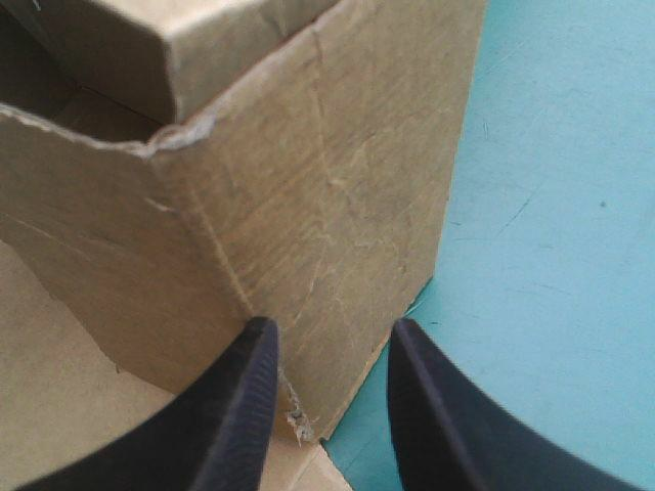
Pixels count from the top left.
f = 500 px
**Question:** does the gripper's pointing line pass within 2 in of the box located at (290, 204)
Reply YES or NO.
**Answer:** YES.

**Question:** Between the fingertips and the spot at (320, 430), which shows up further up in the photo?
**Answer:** The fingertips.

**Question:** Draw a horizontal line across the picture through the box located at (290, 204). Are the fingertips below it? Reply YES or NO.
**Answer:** YES.

